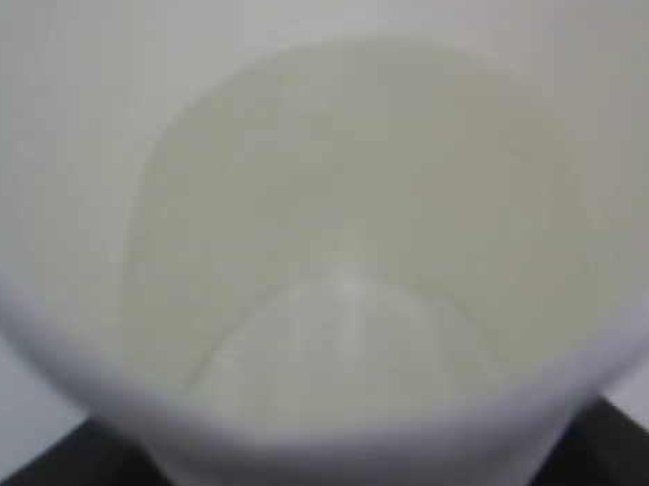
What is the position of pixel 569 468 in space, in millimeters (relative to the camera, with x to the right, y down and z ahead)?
(33, 31, 93)

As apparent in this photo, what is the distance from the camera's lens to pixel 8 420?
0.551ft

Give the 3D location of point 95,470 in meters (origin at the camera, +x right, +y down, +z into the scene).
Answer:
(-0.027, 0.027, 0.084)

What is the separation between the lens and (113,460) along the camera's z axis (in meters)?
0.087

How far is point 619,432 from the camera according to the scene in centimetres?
8.8

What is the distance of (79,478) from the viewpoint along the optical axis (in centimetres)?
8.2

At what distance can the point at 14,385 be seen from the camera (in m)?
0.174

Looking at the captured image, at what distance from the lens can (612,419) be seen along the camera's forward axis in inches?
3.56

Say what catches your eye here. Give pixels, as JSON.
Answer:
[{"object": "water", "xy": [356, 214]}]

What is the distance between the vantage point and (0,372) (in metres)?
0.177

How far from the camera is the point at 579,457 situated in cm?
9.0
